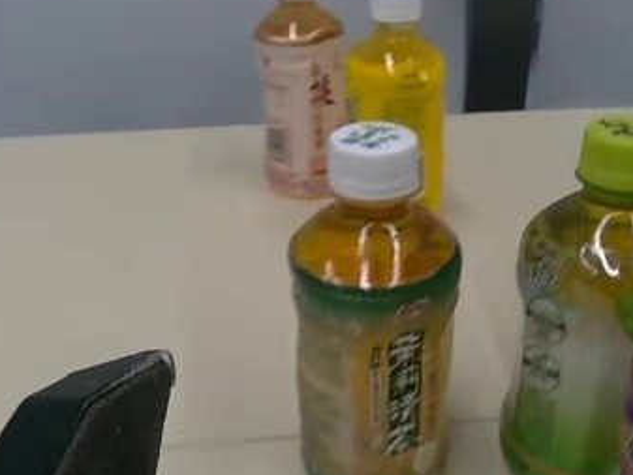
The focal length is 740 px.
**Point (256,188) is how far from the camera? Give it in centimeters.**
Roughly 55.6 cm

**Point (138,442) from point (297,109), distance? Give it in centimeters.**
Roughly 43.1 cm

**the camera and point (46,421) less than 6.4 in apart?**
Yes

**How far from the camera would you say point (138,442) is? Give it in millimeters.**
Roughly 86 mm

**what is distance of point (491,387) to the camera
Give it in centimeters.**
Roughly 35.3 cm

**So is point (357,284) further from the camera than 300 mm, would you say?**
No

